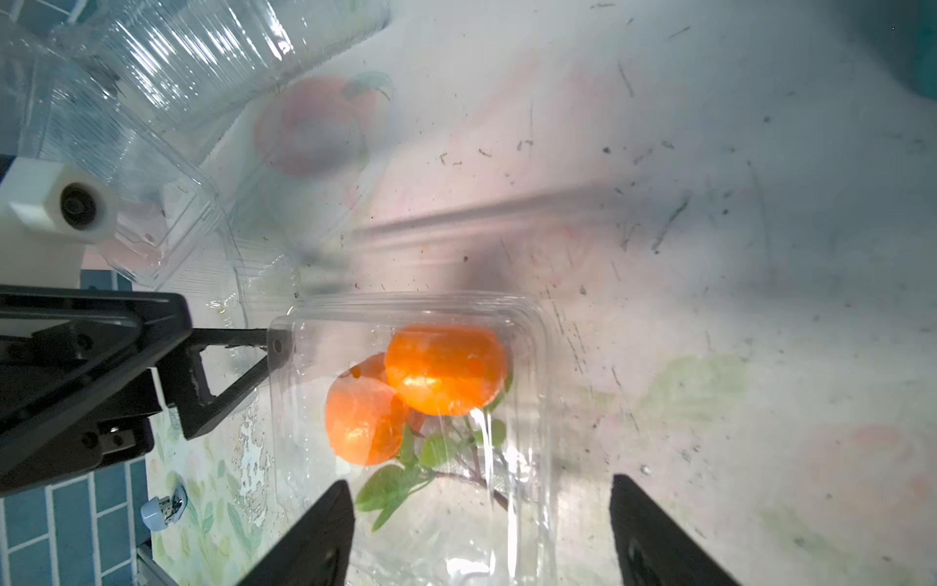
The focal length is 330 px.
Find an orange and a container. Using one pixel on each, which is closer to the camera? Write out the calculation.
Orange: pixel (444, 363), depth ≈ 16.2 cm
Container: pixel (463, 479), depth ≈ 21.6 cm
Comparison: 16.2 < 21.6
Closer to the camera: orange
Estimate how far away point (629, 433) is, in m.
0.17
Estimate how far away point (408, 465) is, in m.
0.23
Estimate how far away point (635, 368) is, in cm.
16.3
